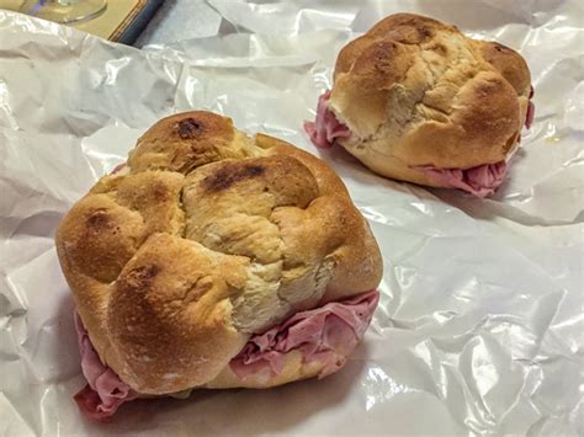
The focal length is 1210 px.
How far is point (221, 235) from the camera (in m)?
0.386
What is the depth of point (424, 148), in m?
0.479
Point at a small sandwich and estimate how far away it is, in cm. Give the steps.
Position in the image: (213, 267)
Edge pixels: (75, 299), (369, 230)
Size in pixels = √((369 − 75)² + (299 − 230)²) = 302 px
True size ≈ 9.7 cm
Depth = focal length × true size / size in pixels = 1210 × 9.7 / 302 = 38.9 cm
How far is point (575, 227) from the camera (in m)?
0.470
